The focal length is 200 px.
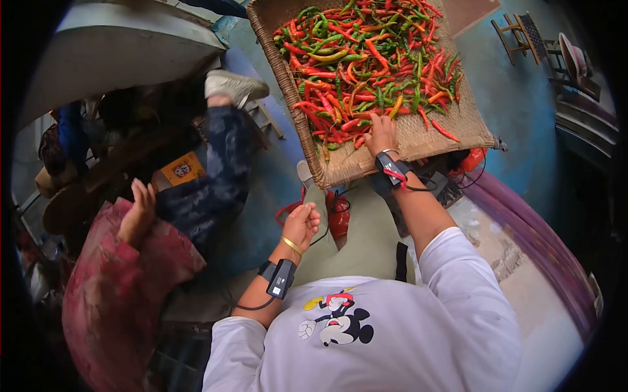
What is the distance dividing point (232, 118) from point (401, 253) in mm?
586

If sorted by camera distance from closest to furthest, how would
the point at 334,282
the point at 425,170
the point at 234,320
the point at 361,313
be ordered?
the point at 361,313 → the point at 234,320 → the point at 334,282 → the point at 425,170

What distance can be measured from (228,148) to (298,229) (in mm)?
319

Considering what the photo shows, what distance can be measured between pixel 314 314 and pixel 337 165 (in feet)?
1.32

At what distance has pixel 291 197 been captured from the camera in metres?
1.10

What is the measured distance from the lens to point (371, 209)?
658 millimetres

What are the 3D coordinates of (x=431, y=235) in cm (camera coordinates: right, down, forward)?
(18.4, 7.2, 28.5)

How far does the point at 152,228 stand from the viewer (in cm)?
30.9

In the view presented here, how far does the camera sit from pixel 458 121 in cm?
51.6

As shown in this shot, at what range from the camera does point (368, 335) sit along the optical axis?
0.19 metres

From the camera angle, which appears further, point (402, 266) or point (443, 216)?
point (402, 266)

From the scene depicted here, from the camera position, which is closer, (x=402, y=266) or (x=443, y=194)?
(x=402, y=266)

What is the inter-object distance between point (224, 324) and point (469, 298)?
14.24 inches

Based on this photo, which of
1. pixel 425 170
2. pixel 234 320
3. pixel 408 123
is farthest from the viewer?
pixel 425 170

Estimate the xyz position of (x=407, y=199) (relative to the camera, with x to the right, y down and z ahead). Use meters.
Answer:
(0.155, 0.015, 0.328)

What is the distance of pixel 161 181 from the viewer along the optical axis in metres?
0.86

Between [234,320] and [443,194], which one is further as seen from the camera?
[443,194]

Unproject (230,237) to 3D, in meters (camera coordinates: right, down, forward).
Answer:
(-0.574, 0.310, 1.201)

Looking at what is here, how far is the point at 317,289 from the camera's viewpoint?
0.39 metres

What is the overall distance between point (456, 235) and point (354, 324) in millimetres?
192

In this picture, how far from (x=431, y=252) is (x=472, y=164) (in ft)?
2.94

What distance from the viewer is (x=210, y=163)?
1.723ft

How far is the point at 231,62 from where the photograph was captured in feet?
2.56
